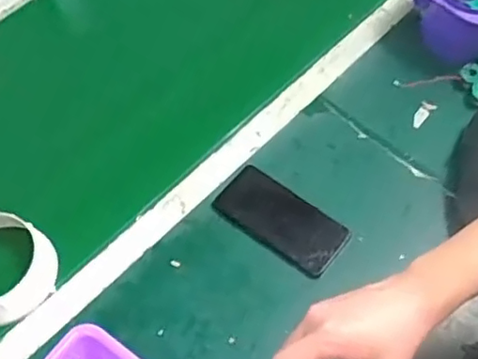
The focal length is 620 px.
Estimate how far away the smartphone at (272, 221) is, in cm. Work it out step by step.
Edge pixels: (227, 184), (335, 257)
True size across the view: about 16.0 cm
Size in pixels = sqrt((335 - 227)^2 + (257 - 184)^2) = 130 px
Distance = focal length * true size / size in pixels = 620 * 16.0 / 130 = 76.3 cm
